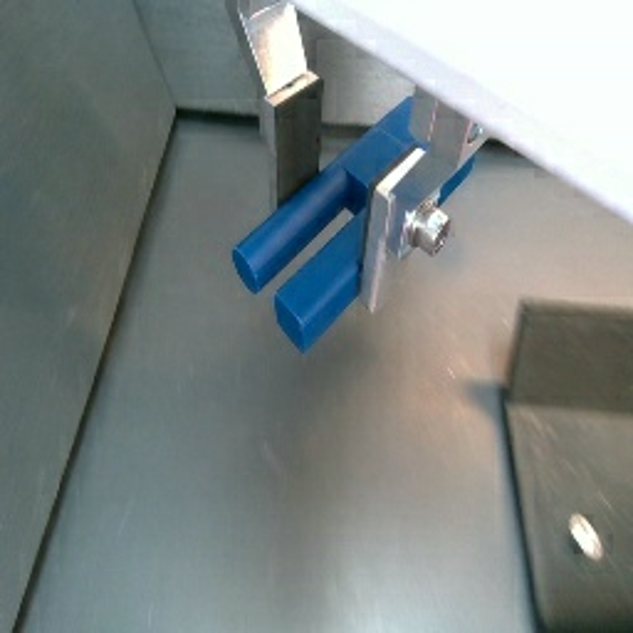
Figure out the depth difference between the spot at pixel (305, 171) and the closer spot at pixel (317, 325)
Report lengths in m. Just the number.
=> 0.022
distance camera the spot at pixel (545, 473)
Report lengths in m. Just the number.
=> 0.179
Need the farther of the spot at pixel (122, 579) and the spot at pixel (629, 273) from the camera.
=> spot at pixel (629, 273)
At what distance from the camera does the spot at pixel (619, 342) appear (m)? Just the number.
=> 0.183
